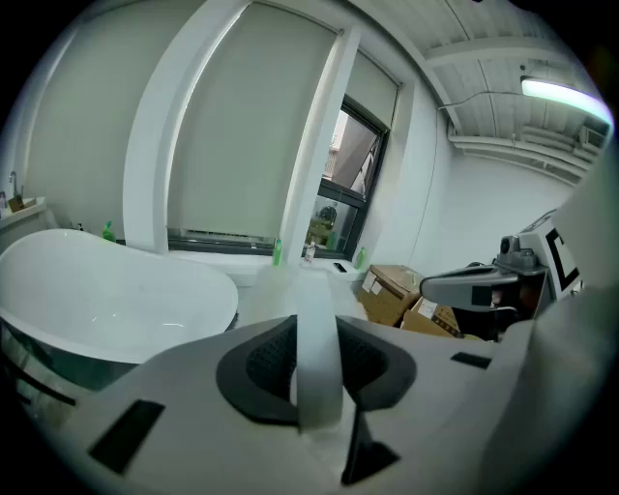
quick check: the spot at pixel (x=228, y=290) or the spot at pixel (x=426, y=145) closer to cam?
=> the spot at pixel (x=228, y=290)
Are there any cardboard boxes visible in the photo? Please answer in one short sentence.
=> Yes, cardboard boxes are visible.
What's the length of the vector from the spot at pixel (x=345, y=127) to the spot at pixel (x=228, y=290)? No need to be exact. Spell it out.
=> sixty-two inches
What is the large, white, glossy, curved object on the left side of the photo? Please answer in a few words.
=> A freestanding bathtub.
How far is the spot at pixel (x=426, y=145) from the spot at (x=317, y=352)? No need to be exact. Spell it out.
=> seventy-seven inches
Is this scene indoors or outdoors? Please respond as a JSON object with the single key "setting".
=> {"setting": "indoors"}
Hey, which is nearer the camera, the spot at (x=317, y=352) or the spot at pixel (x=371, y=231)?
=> the spot at (x=317, y=352)
